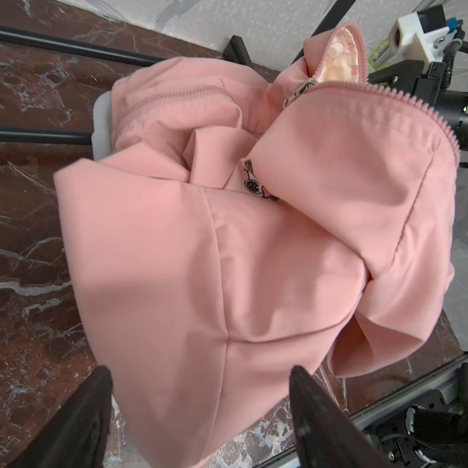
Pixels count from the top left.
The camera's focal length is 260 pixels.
Tell me the along-axis distance from the gripper's tips to the zip near column 206, row 90. (Unit: cm) Leave out the unit.
21.3

In which direction and by how much should the end effector translate sideways to align with the zip near column 206, row 90 in cm?
right: 0.3

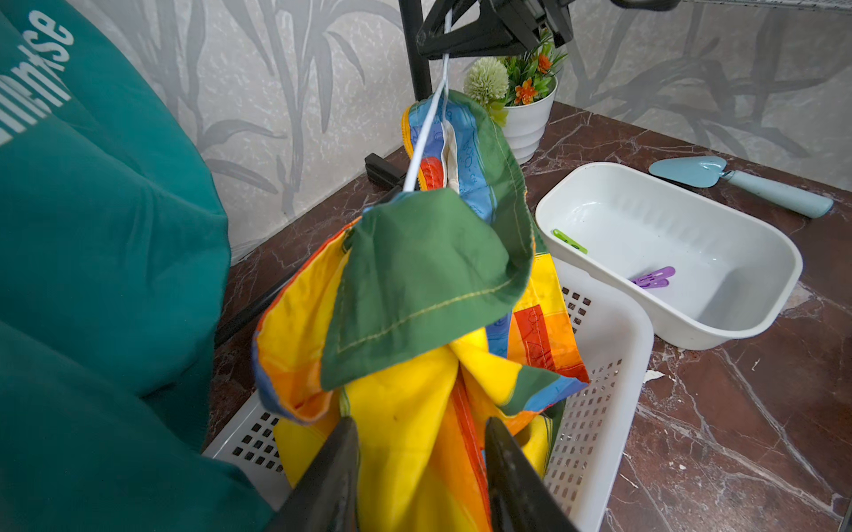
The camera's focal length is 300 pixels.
Tell me the along-axis distance from the gripper's tips to the glossy purple clothespin near column 655, row 279. (Unit: cm) Leave out the unit.
25.4

In which direction and by how much should the end effector translate sideways to align with the glossy purple clothespin near column 655, row 279 in cm?
right: 28.1

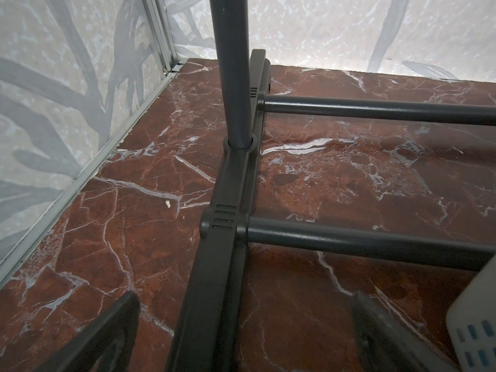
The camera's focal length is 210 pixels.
In which direction and by how much should the end effector translate sideways to align with the white container near column 486, row 334 in cm?
right: 12.0

